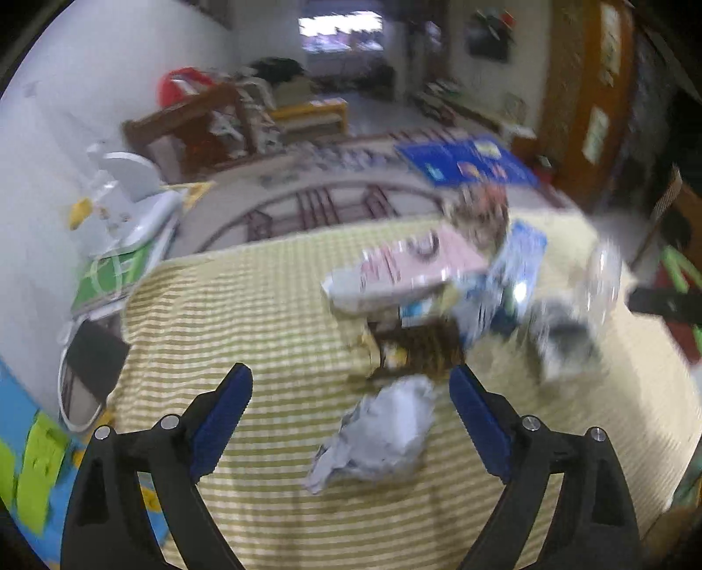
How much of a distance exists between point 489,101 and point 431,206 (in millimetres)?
3214

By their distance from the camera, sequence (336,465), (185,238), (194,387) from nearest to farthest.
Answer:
1. (336,465)
2. (194,387)
3. (185,238)

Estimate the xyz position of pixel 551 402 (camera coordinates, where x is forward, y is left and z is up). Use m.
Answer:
(0.175, -0.176, -0.094)

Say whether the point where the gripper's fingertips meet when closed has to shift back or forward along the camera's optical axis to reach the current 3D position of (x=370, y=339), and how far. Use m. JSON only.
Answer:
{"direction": "forward", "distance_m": 0.083}

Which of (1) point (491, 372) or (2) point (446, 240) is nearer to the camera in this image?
(1) point (491, 372)

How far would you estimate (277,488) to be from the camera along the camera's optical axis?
156 millimetres

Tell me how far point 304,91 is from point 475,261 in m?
3.293

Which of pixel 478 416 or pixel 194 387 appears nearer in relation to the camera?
pixel 478 416

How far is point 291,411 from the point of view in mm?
194

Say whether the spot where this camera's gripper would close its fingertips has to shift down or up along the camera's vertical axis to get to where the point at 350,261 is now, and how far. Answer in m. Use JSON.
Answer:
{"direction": "up", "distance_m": 0.071}

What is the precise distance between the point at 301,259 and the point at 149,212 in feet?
0.938

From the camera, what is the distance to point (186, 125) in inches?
21.88

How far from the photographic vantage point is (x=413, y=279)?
0.702 feet

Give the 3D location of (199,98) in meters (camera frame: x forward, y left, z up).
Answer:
(0.542, 0.448, 0.583)

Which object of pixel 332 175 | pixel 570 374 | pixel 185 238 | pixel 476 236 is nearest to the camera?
pixel 570 374

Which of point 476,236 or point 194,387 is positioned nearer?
point 194,387

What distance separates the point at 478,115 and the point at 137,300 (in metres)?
3.096

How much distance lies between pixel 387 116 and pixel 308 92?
111.1cm

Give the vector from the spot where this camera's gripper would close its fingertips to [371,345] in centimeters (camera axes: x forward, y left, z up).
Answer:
(8.8, -1.7, -0.6)

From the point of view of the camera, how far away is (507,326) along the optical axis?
20.3 cm

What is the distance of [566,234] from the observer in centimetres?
31.1

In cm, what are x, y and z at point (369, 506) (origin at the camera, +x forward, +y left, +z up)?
(14.7, -1.3, -14.8)

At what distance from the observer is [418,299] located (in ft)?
0.737

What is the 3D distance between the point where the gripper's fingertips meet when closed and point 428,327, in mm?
83

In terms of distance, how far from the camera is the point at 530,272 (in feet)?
0.728

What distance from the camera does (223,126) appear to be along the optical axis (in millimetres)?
747

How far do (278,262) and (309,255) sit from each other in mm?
37
